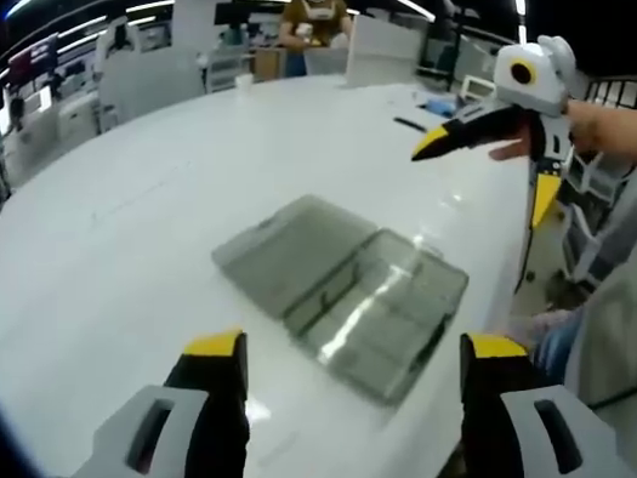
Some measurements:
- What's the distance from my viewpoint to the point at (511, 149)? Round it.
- Around 23 centimeters
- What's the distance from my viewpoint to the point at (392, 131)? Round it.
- Around 65 centimeters
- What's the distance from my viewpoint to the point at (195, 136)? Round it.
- Around 57 centimeters
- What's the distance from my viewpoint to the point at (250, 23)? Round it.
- Around 300 centimeters
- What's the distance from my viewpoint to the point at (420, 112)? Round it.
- Around 86 centimeters
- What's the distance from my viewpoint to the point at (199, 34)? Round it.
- Around 267 centimeters
